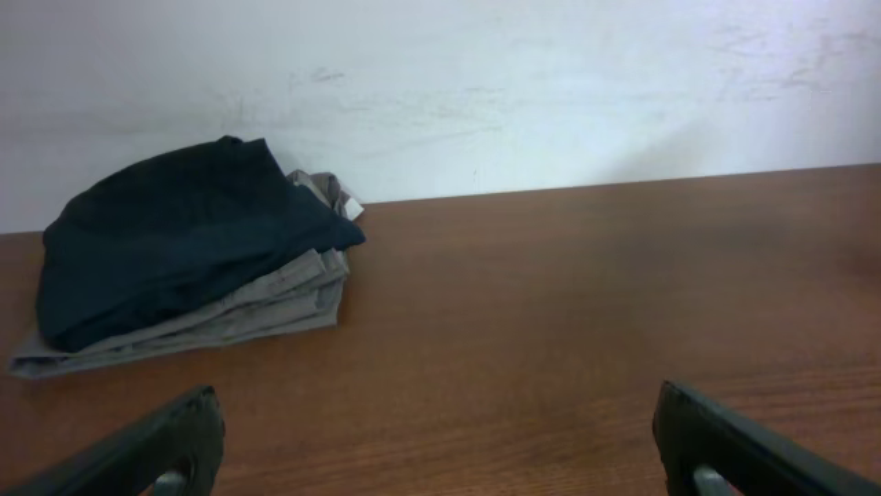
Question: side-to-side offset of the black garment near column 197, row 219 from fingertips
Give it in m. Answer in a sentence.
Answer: The lateral shift required before the jaws line up with the black garment near column 197, row 219 is 0.252 m to the left.

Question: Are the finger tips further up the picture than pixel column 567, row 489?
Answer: Yes.

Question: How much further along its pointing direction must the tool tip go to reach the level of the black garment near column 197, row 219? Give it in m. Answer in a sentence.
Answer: To be level with the black garment near column 197, row 219, the gripper must still advance 0.351 m.

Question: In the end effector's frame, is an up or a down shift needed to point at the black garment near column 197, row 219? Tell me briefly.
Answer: Shift down.

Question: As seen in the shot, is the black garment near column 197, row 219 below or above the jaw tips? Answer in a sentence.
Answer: The black garment near column 197, row 219 appears above the jaw tips in the shot.

